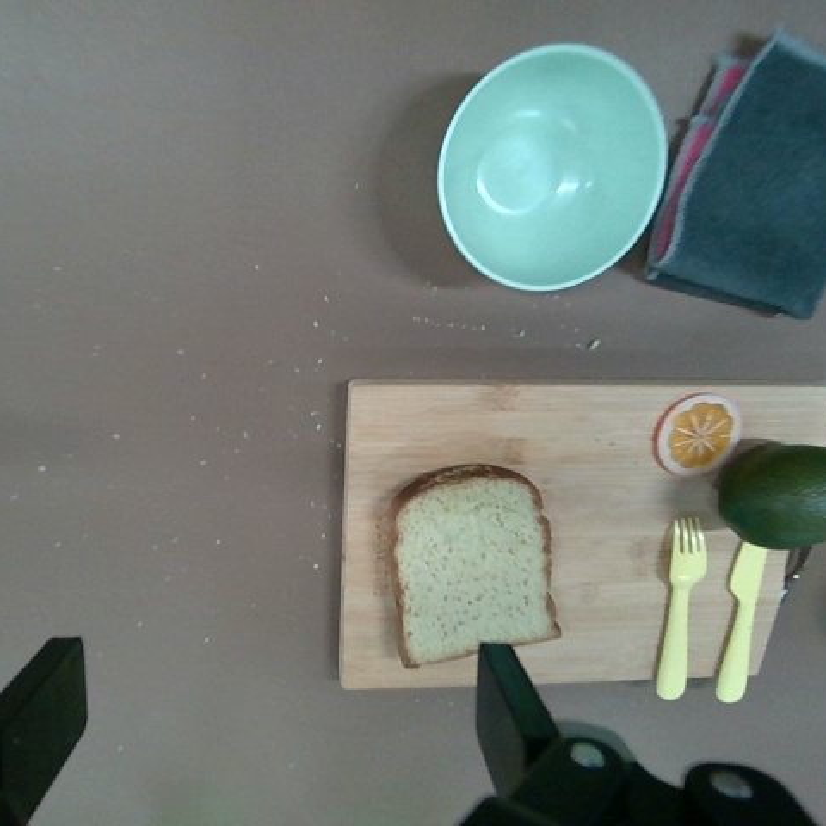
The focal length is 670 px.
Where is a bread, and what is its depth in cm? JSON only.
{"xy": [472, 563], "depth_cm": 44.7}
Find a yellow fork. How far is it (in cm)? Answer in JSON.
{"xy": [677, 608], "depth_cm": 48.4}
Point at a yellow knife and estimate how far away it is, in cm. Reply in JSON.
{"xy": [740, 615], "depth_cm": 49.0}
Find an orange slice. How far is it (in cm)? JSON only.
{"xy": [694, 431], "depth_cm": 43.7}
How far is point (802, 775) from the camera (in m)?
0.571
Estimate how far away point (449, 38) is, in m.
0.366
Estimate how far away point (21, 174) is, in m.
0.377
